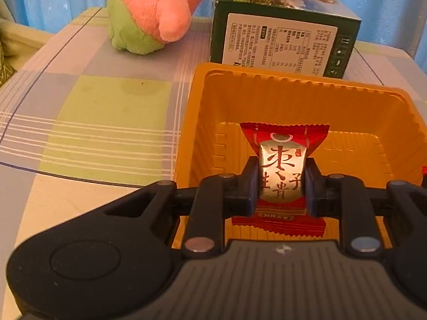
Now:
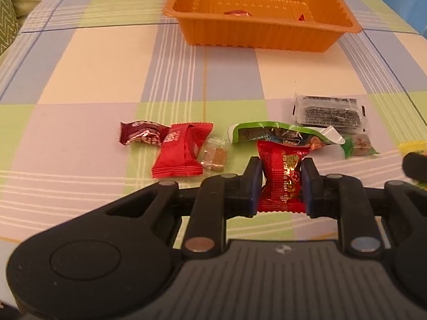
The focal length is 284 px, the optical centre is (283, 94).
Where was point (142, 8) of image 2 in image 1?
[134, 145]
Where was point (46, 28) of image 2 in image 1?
out of view
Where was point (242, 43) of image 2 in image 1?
hidden
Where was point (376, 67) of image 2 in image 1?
out of view
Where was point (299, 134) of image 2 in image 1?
out of view
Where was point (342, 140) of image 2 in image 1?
out of view
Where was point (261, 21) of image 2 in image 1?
hidden
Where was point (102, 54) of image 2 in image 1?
hidden
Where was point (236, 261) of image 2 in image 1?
on the gripper
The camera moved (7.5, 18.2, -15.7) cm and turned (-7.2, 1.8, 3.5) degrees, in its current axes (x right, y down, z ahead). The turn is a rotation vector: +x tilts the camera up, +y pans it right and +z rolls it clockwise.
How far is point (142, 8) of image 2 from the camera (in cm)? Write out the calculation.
In image 1: (134, 145)
Lens distortion: too large to triangulate
Depth: about 43.7 cm
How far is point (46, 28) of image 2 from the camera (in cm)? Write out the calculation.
In image 1: out of view, so can't triangulate
Depth: about 35.1 cm
